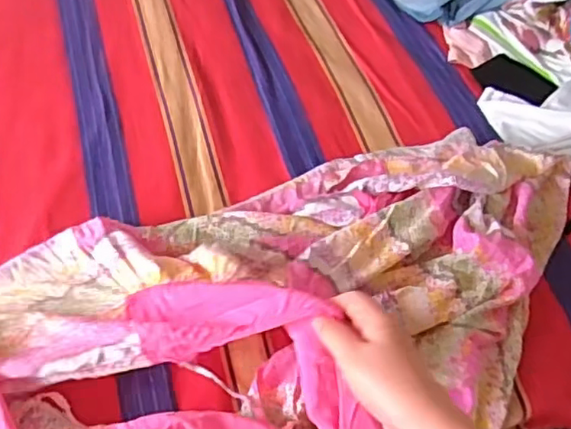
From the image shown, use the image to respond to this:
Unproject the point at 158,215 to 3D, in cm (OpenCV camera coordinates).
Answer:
(-13.5, 0.1, 63.6)

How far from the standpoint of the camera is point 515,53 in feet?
2.63

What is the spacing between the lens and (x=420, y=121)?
0.74 m

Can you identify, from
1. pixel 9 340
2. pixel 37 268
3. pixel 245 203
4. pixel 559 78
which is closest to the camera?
pixel 9 340

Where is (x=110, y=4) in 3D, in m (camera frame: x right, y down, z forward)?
(-0.241, -0.289, 0.822)

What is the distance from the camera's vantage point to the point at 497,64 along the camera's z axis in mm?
824

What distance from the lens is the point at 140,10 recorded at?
0.82 meters

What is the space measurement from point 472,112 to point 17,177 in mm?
541

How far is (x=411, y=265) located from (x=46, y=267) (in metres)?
0.36

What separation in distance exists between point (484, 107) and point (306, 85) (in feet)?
0.74

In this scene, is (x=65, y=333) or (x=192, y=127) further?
(x=192, y=127)

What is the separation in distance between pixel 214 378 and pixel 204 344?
0.211 ft

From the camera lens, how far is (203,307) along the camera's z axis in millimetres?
513

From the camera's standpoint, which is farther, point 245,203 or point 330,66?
point 330,66

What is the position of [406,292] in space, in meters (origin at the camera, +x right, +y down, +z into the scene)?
(0.113, 0.073, 0.574)

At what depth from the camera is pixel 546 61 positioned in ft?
2.62

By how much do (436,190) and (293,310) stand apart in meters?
0.24

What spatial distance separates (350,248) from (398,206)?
2.70 inches

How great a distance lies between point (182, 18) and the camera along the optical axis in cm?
81.1

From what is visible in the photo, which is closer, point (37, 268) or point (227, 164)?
point (37, 268)

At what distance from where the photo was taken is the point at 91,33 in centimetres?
78.5

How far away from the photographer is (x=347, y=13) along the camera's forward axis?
0.85 metres

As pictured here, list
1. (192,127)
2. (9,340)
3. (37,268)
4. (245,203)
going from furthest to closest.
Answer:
(192,127)
(245,203)
(37,268)
(9,340)
